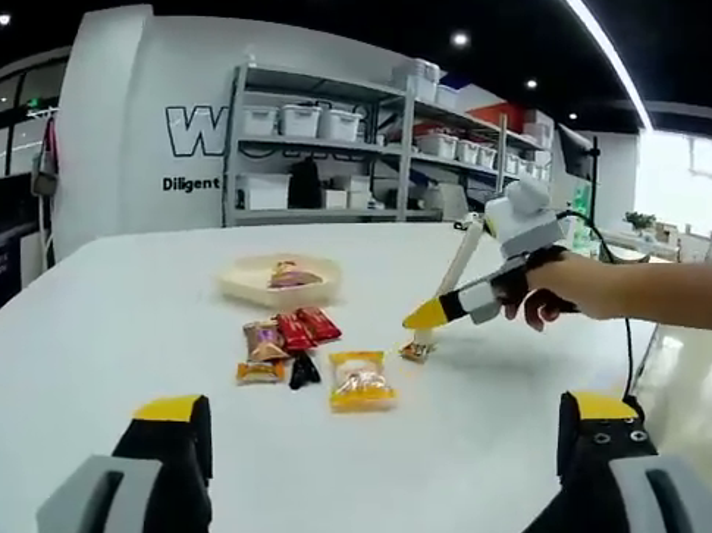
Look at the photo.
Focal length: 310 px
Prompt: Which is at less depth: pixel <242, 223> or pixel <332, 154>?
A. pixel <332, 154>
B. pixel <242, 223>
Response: B

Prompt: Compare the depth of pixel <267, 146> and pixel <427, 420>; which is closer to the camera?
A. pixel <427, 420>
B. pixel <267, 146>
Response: A

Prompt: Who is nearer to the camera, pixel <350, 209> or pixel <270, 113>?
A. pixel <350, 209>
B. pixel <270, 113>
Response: B

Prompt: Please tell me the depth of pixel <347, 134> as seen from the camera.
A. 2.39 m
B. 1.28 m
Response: A

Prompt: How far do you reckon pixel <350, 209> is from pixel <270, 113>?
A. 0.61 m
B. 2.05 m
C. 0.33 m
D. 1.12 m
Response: D

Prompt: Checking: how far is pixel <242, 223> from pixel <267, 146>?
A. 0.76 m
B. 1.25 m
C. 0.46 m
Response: A

